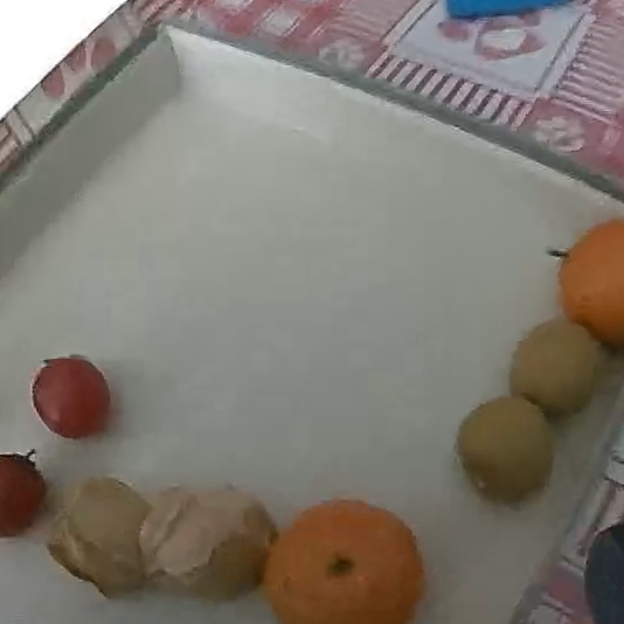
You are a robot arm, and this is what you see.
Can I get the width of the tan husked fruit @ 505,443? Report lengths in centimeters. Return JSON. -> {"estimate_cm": 2.4}
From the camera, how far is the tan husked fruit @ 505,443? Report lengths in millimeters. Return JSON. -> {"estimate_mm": 172}
